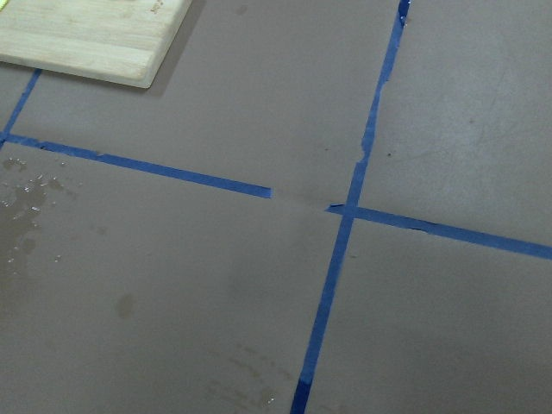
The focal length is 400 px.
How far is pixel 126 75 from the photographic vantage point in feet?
1.372

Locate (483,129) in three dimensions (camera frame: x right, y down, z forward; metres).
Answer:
(0.175, -0.064, 0.337)

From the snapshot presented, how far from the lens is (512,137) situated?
1.082 feet

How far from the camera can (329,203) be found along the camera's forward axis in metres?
0.343

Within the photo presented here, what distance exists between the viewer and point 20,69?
48.1 centimetres

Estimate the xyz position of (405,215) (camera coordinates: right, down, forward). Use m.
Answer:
(0.105, 0.008, 0.326)

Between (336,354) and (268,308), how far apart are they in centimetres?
6.4

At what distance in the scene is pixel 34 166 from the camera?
424 millimetres

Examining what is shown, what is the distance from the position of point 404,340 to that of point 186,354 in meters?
0.171

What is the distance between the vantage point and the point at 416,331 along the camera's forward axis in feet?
0.968

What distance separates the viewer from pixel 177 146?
15.54 inches

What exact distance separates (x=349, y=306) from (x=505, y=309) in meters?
0.111

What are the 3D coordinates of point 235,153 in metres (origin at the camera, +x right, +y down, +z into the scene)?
(-0.039, -0.050, 0.379)

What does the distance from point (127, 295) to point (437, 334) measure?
25.7 centimetres

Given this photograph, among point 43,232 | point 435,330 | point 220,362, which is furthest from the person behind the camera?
point 43,232

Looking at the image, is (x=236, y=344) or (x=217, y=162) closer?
(x=236, y=344)

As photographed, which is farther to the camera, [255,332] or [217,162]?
[217,162]

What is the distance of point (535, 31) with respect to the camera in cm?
35.8

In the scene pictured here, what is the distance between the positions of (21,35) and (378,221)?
46.8 cm

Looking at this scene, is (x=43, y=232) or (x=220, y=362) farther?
(x=43, y=232)

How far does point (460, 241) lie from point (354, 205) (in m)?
0.086

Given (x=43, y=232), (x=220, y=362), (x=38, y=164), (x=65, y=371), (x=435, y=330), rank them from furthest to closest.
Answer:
(x=38, y=164), (x=43, y=232), (x=65, y=371), (x=220, y=362), (x=435, y=330)

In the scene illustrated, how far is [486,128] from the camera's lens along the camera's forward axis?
337 mm
